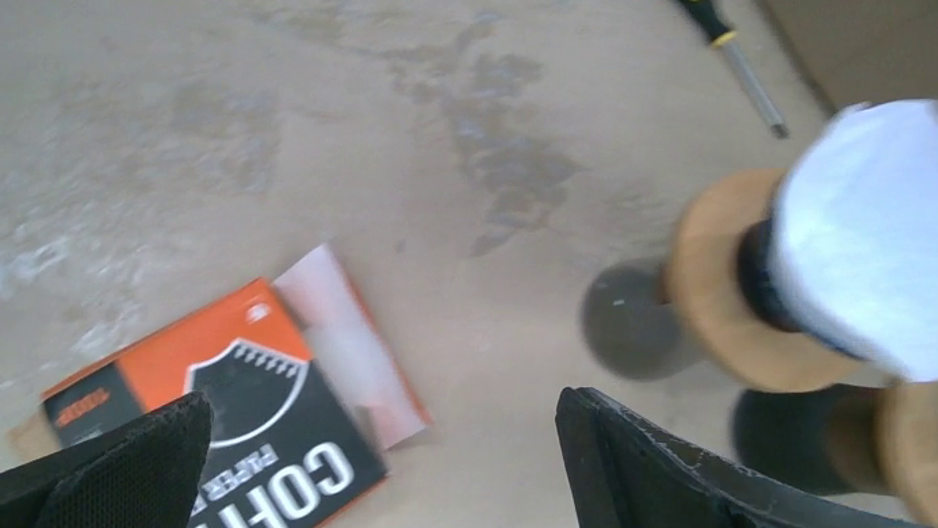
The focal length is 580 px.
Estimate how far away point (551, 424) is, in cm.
40.3
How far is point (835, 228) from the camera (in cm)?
21.3
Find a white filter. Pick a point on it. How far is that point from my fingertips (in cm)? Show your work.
Where the fingertips would meet: pixel (394, 398), depth ~ 14.8 cm
White filter: pixel (881, 226), depth ~ 21.4 cm
Ahead = object depth - fingertip depth = 21.4 - 14.8 = 6.6 cm
Right of the fingertips ~ 17.8 cm
Down from the fingertips ~ -5.3 cm
Distance = sqrt(ahead**2 + right**2 + down**2) = sqrt(6.6**2 + 17.8**2 + (-5.3)**2) = 19.7 cm
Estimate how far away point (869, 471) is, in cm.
33.9
